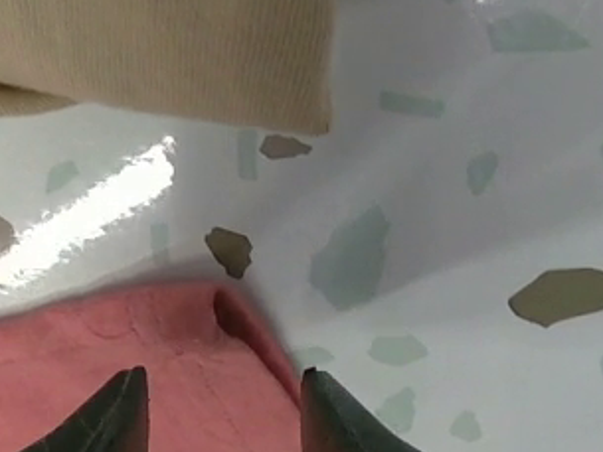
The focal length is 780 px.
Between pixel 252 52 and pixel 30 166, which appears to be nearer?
pixel 252 52

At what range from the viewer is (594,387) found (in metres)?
0.168

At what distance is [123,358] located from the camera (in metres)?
0.169

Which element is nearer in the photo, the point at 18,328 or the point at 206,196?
the point at 206,196

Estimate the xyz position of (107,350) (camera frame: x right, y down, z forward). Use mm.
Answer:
(-43, 27, 167)

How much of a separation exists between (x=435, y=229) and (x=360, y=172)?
0.019m

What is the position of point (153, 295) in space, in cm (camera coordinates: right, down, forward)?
(-3.1, 1.4, 15.8)

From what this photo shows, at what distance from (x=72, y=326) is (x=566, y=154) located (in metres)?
0.104

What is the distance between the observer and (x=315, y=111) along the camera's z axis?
0.100 m

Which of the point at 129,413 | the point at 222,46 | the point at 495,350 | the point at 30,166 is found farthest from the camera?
the point at 495,350

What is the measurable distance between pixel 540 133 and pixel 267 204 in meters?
0.048

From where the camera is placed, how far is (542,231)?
14.6cm

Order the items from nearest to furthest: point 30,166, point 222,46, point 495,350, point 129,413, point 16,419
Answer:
point 222,46
point 129,413
point 30,166
point 495,350
point 16,419

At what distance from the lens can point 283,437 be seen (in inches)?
7.19

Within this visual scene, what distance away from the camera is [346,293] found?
0.513ft

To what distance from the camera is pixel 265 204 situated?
0.476ft

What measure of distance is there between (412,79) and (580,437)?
0.315 ft

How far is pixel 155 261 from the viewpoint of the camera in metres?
0.154

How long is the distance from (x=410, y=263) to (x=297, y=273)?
22 millimetres

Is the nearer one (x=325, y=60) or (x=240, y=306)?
(x=325, y=60)

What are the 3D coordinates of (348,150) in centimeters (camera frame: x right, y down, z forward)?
(0.8, -1.3, 13.8)

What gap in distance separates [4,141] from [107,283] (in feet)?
0.118

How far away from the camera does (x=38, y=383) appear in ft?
0.577
